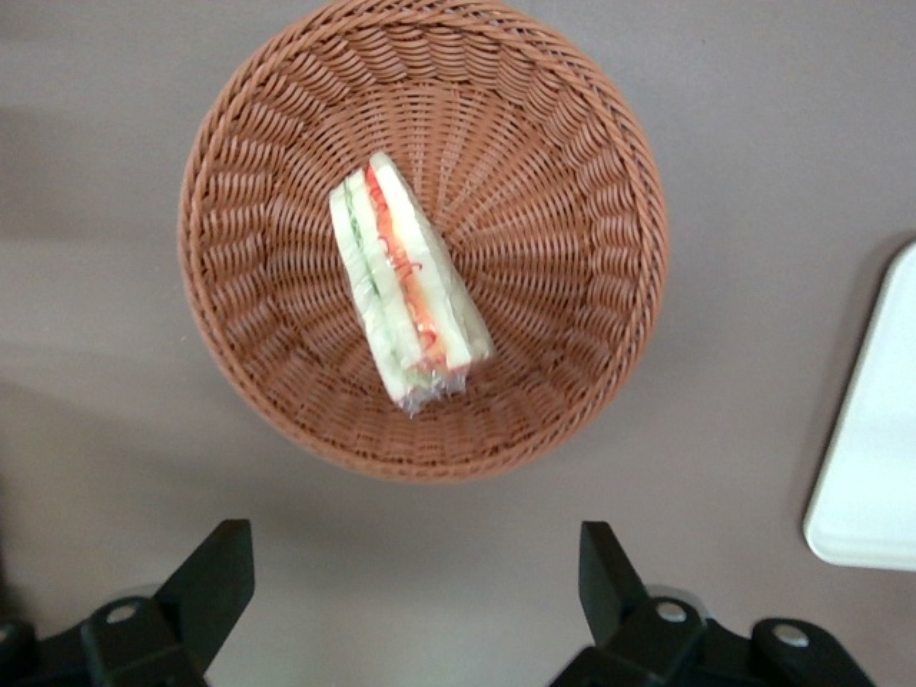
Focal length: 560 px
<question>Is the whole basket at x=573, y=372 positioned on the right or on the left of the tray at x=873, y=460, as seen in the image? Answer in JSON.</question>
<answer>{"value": "left"}</answer>
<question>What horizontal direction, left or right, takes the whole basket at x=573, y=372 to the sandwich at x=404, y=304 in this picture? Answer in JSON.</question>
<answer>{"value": "left"}</answer>
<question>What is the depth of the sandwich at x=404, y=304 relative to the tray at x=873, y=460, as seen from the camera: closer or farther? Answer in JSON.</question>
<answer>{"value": "closer"}</answer>
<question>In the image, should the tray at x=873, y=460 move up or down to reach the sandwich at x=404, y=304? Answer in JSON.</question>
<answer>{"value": "up"}</answer>
